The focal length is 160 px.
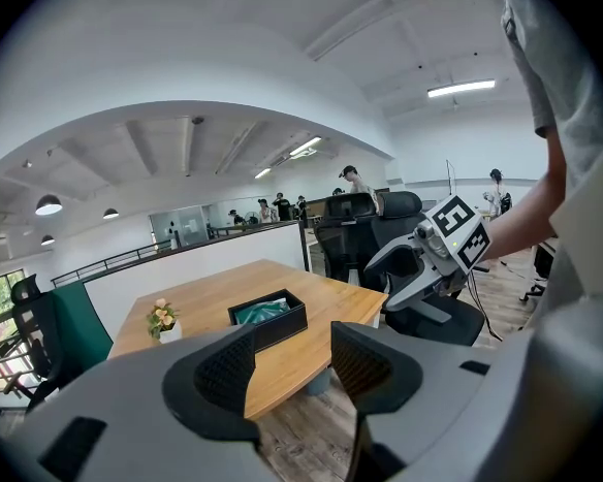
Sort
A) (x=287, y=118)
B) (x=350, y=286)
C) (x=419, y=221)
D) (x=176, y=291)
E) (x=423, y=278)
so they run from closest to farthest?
(x=423, y=278) → (x=350, y=286) → (x=176, y=291) → (x=419, y=221) → (x=287, y=118)

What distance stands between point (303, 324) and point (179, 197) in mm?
6634

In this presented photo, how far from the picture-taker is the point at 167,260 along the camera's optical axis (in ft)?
2.740

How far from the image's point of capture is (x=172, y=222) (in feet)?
16.164

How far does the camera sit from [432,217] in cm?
20.5

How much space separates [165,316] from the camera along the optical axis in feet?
1.162

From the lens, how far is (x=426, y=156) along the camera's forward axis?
2.946 m

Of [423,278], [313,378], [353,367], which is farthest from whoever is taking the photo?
[313,378]

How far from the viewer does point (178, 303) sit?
63.7cm

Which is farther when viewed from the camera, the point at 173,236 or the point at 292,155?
the point at 173,236

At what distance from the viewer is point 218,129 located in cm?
322.9

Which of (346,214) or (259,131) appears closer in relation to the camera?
(346,214)

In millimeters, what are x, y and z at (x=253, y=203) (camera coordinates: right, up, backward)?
(-1942, 1527, -6090)

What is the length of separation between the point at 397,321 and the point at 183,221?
6780 millimetres

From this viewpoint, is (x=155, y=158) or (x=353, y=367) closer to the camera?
(x=353, y=367)

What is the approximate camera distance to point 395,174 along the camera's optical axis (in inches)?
142.85

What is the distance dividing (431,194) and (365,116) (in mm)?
2409

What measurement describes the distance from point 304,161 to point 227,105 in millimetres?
4888

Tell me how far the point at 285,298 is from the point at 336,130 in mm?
2371

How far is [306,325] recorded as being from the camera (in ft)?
1.433

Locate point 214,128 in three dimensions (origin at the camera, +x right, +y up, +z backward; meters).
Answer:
(-2.159, 2.884, -3.127)

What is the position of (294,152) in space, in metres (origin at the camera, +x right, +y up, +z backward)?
(-0.173, 2.613, -4.242)

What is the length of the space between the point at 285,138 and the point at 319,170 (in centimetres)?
160.1
